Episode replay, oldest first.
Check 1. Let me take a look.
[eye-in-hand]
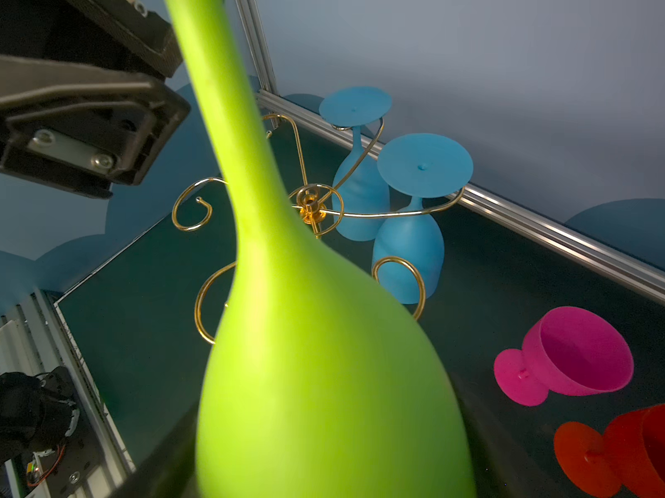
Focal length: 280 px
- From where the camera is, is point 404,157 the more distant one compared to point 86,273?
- no
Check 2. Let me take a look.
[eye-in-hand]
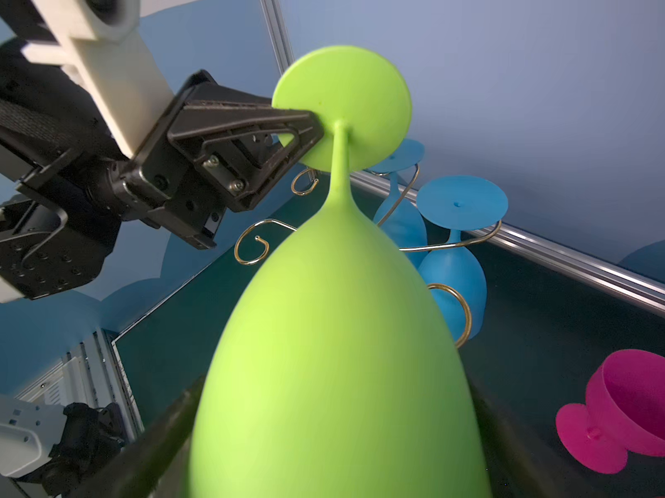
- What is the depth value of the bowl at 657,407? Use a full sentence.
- Measured from the camera, the bowl at 657,407 is 32.9 cm away.
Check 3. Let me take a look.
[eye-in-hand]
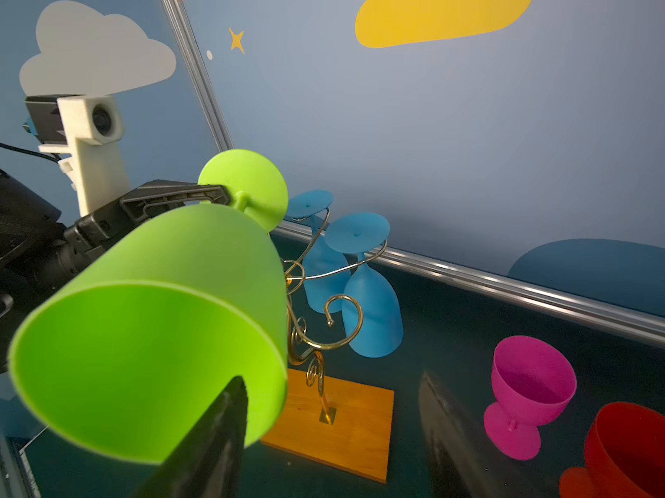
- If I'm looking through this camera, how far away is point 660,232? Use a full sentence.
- The distance between the lens and point 660,232 is 41.9 cm.
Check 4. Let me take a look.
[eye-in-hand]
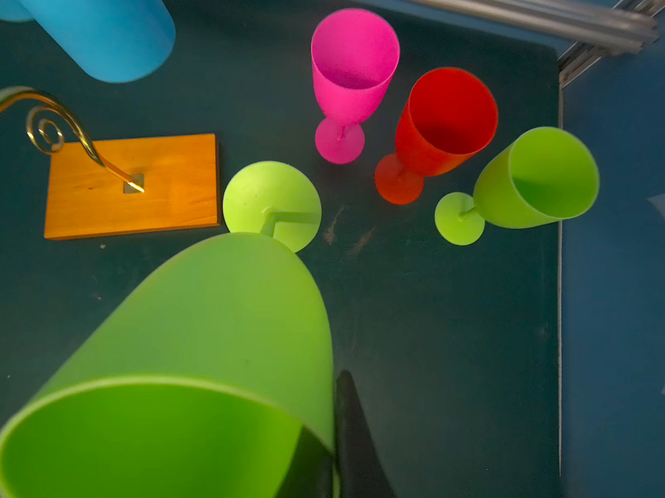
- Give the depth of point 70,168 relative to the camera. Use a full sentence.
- The camera is separated from point 70,168 by 35.9 cm.
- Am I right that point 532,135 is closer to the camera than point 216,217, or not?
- yes
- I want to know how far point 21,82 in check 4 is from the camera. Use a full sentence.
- The estimated depth of point 21,82 in check 4 from the camera is 38.6 cm.
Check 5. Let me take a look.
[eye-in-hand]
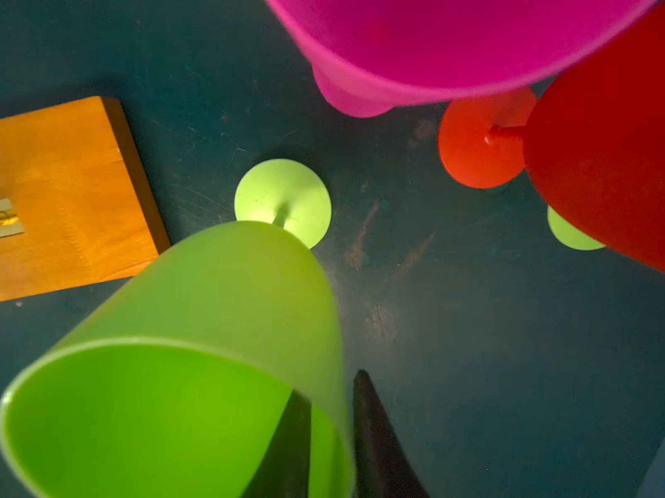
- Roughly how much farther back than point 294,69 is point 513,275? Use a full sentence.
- The depth gap between point 294,69 and the farther point 513,275 is 5.6 cm.
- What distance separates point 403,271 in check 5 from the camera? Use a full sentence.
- Point 403,271 in check 5 appears at a camera distance of 24.3 cm.
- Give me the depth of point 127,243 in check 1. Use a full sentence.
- The range from the camera to point 127,243 in check 1 is 73.8 cm.
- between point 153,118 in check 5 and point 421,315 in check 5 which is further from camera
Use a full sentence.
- In terms of distance to the camera, between point 153,118 in check 5 and point 421,315 in check 5 the larger belongs to point 421,315 in check 5.
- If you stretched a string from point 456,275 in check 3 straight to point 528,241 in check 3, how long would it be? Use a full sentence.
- The vector from point 456,275 in check 3 to point 528,241 in check 3 has a length of 14.6 cm.
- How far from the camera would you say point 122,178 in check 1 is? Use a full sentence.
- Judging by eye, point 122,178 in check 1 is 14.2 cm from the camera.
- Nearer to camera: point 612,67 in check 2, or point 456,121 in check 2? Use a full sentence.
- Between point 456,121 in check 2 and point 612,67 in check 2, the nearer to the camera turns out to be point 612,67 in check 2.
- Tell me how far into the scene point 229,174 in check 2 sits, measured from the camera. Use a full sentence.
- Point 229,174 in check 2 is at a depth of 17.4 cm.
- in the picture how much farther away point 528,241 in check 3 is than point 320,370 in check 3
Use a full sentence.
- The distance from the camera to point 528,241 in check 3 exceeds that to point 320,370 in check 3 by 8.1 cm.
